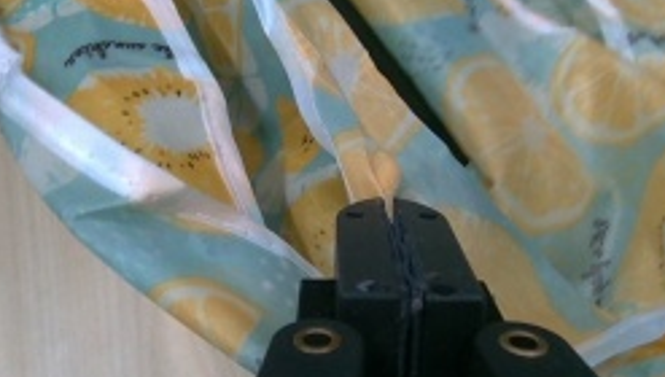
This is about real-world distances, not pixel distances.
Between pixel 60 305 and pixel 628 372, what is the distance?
18.8cm

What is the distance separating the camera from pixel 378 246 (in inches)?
3.46

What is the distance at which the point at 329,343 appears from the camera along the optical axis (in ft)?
0.23

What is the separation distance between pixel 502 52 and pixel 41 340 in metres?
0.20

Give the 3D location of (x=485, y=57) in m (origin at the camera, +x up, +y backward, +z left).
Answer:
(0.048, -0.219, -0.057)

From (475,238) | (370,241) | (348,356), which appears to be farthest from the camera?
(475,238)

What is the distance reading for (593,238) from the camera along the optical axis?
0.630ft

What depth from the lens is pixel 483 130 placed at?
0.20 metres

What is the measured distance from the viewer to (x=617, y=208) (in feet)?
0.65

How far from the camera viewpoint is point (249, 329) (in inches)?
4.57

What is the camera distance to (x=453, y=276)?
79 mm

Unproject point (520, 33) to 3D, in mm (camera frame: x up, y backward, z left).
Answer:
(60, -228, -73)

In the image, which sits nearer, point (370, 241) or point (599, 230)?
point (370, 241)

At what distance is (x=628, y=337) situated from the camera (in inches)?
6.86

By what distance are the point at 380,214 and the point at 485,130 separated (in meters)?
0.11

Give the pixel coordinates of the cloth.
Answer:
(372, 168)

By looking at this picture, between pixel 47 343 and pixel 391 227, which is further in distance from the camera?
pixel 47 343

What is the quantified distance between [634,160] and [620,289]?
0.05m
